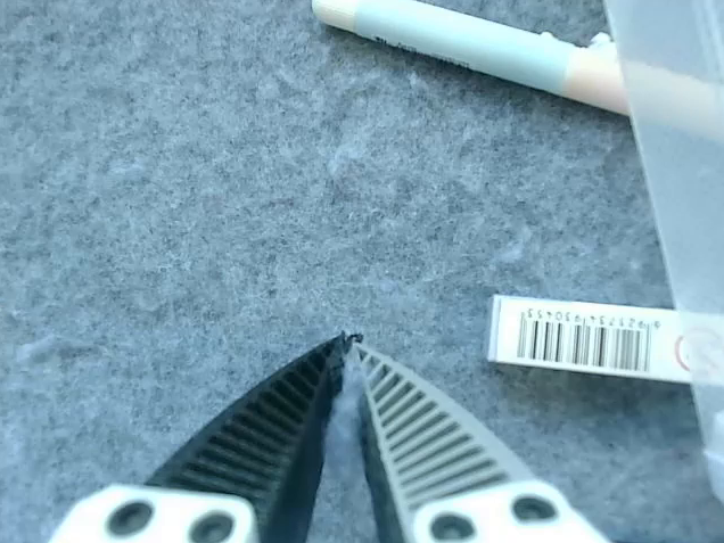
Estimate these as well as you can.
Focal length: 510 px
### Need depth of the pen @ [476, 44] from the camera.
(a) 5.3 inches
(b) 8.8 inches
a

### Need depth of the spot at pixel [513, 462] from the camera.
(a) 3.4 inches
(b) 1.7 inches
a

### Need depth of the spot at pixel [76, 129] from the camera.
(a) 12.7 inches
(b) 6.3 inches
b

### Need depth of the spot at pixel [671, 491] from the camera.
(a) 4.8 inches
(b) 3.4 inches
(c) 9.8 inches
(d) 6.9 inches
a

### Need depth of the spot at pixel [549, 408] from the camera.
(a) 11.2 inches
(b) 5.1 inches
b

### Need depth of the spot at pixel [610, 393] from the camera.
(a) 5.0 inches
(b) 2.5 inches
(c) 1.2 inches
(d) 10.2 inches
a

### Distance of the spot at pixel [281, 512] from the lens?
(a) 0.8 inches
(b) 1.6 inches
(c) 3.2 inches
c

